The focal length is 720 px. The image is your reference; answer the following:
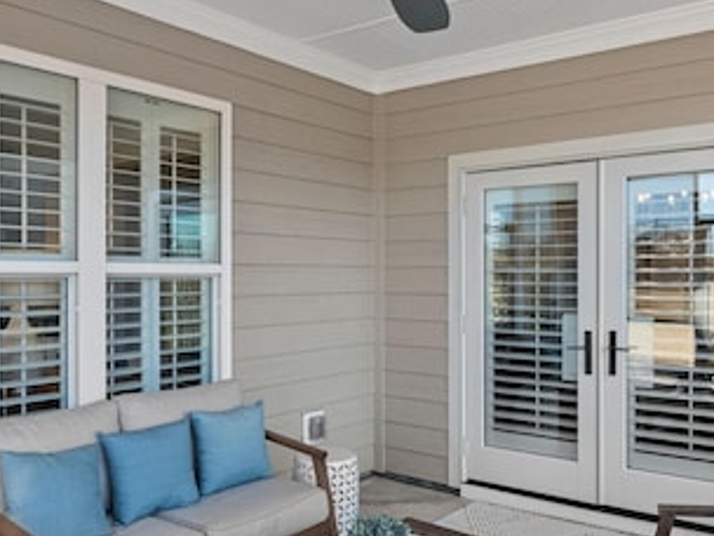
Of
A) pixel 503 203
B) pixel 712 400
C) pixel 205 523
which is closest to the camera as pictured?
pixel 205 523

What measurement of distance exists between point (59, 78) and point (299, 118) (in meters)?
1.57

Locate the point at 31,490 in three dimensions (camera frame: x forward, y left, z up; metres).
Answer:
(2.75, 1.19, -0.82)

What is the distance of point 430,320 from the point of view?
497 cm

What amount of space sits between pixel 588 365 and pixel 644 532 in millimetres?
971

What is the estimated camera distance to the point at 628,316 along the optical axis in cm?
414

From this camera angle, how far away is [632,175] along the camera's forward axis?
4.10 meters

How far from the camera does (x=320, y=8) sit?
13.0 feet

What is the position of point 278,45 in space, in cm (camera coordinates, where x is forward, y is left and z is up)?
(446, 48, 137)

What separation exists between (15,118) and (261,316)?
68.4 inches

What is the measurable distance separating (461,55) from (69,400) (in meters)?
3.12

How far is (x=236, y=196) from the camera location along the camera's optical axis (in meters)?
4.25

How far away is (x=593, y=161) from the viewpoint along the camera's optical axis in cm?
425

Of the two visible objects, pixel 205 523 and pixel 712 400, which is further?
pixel 712 400

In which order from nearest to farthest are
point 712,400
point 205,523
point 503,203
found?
1. point 205,523
2. point 712,400
3. point 503,203

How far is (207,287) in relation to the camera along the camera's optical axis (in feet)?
13.7

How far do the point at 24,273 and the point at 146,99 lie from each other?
3.66 feet

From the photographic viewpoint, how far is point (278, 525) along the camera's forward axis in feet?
10.7

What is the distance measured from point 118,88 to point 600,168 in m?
2.72

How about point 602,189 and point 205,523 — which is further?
point 602,189

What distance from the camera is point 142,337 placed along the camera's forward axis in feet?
12.6

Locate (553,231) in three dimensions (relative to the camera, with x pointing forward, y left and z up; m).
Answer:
(4.46, -1.23, 0.23)

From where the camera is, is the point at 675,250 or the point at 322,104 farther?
the point at 322,104
